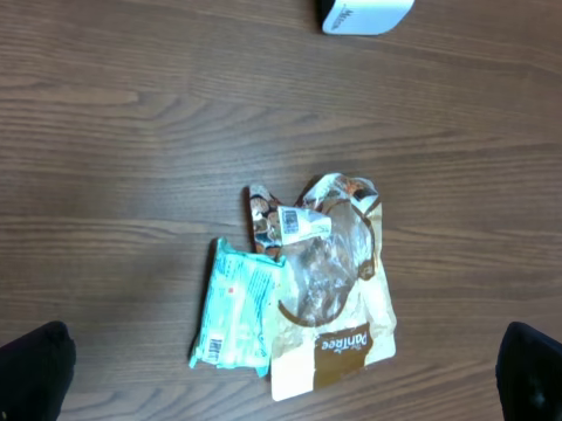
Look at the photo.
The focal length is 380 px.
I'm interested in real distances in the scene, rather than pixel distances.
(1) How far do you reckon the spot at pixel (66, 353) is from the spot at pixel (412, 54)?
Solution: Approximately 0.474 metres
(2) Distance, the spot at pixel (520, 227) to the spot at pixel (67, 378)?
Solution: Approximately 0.548 metres
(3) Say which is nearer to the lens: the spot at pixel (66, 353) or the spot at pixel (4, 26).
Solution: The spot at pixel (66, 353)
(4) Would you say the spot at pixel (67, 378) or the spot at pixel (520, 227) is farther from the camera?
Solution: The spot at pixel (520, 227)
